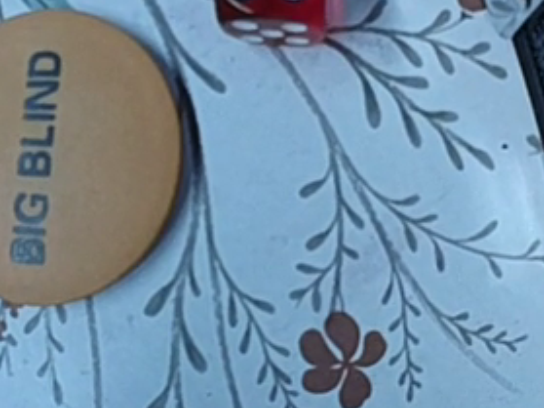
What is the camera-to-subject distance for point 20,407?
0.344ft

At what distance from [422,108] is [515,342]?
3.9 centimetres

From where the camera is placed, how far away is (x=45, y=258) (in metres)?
0.101

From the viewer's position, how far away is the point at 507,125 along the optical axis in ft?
0.322

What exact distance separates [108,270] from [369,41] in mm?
54

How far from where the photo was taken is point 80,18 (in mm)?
102

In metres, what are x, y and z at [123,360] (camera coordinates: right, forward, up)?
(-0.024, 0.103, -0.025)

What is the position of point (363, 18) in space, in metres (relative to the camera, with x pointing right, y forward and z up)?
(0.014, 0.101, 0.029)

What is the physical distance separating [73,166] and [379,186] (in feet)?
0.156

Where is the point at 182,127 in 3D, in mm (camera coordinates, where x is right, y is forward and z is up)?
(-14, 101, 12)

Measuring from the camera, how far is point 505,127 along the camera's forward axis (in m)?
0.098

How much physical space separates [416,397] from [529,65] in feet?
0.174

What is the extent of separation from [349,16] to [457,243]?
0.127 ft

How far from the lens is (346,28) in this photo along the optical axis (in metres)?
0.101

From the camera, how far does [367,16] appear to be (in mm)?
101

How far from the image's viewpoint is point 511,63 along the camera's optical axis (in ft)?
0.322

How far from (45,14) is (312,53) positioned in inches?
1.75

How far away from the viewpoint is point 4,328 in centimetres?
10.5
